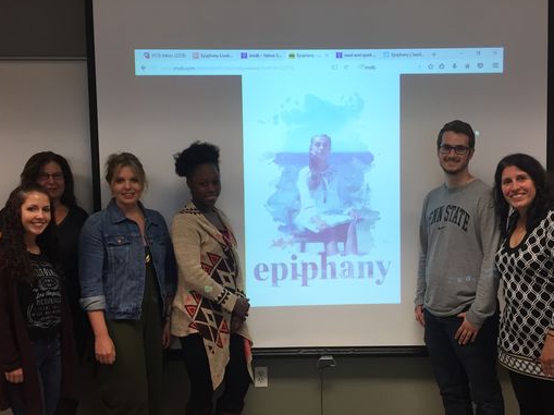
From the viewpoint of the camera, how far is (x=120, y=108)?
2974mm

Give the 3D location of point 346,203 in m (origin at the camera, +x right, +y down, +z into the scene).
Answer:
(0.35, -0.02, 2.94)

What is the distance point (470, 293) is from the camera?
8.35ft

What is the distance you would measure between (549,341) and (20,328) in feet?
6.53

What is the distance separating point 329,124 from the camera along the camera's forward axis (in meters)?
2.94

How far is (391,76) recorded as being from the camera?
2.93 m

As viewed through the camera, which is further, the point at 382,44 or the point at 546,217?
the point at 382,44

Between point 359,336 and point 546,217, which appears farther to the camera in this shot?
point 359,336

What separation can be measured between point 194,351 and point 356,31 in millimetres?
1709

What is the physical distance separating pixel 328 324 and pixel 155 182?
111cm

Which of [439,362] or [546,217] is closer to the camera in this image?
[546,217]

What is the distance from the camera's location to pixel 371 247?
293 centimetres

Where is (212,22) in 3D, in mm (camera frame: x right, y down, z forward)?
(-306, -892, 2949)

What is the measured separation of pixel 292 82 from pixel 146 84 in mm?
710

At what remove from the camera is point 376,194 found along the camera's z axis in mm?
2938

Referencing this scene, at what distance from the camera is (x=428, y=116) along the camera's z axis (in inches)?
115

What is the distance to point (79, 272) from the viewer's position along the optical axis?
2570 millimetres

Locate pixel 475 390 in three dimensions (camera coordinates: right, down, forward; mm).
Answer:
(886, 817, 2545)

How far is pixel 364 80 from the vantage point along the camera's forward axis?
293 centimetres

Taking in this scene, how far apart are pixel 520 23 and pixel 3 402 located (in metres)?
2.86

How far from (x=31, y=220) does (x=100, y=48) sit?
3.46 feet
